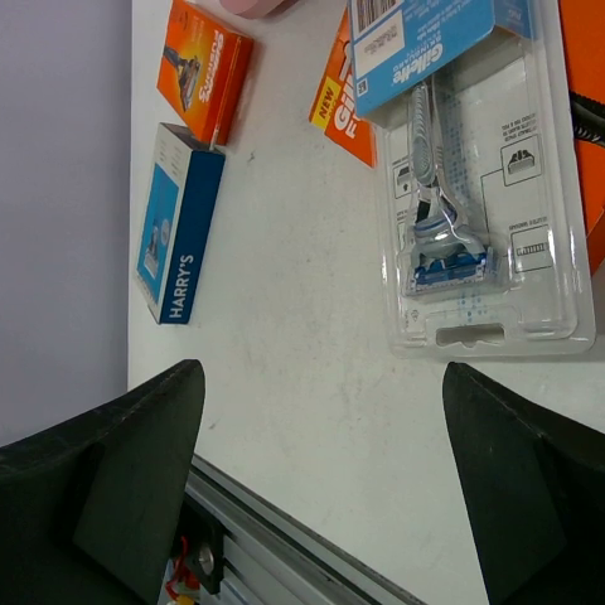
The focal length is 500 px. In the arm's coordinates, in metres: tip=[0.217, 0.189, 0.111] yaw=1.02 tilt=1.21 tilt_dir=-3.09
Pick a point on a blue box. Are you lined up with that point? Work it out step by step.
Blue box: pixel (403, 38)
Where the gripper would land if lowered straight down: (498, 349)
Offset right in the picture ≈ -0.030 m
Offset up in the picture ≈ 0.133 m
Picture right, in the arm's axes = (cos(yaw), sin(yaw)) = (cos(1.02), sin(1.02)) = (0.523, 0.852)
Picture up, in the arm's axes = (-sin(yaw), cos(yaw)) = (-0.852, 0.523)
Move = offset right * picture right + offset up * picture up = -0.030 * (0.523, 0.852) + 0.133 * (-0.852, 0.523) = (-0.129, 0.044) m
New position = tip + move = (0.217, 0.189) + (-0.129, 0.044) = (0.088, 0.233) m
Distance to move = sqrt((-0.129)^2 + 0.044^2) = 0.136 m
Lined up (within 0.02 m)? 0.136 >= 0.02, so no
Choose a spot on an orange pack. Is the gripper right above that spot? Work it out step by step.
Orange pack: pixel (333, 114)
Where the gripper would land if lowered straight down: (498, 349)
Offset right in the picture ≈ -0.112 m
Offset up in the picture ≈ 0.131 m
Picture right, in the arm's axes = (cos(yaw), sin(yaw)) = (cos(1.02), sin(1.02)) = (0.523, 0.852)
Picture up, in the arm's axes = (-sin(yaw), cos(yaw)) = (-0.852, 0.523)
Move = offset right * picture right + offset up * picture up = -0.112 * (0.523, 0.852) + 0.131 * (-0.852, 0.523) = (-0.170, -0.027) m
New position = tip + move = (0.217, 0.189) + (-0.170, -0.027) = (0.047, 0.162) m
Distance to move = sqrt((-0.170)^2 + (-0.027)^2) = 0.172 m
Lined up (within 0.02 m)? 0.172 >= 0.02, so no
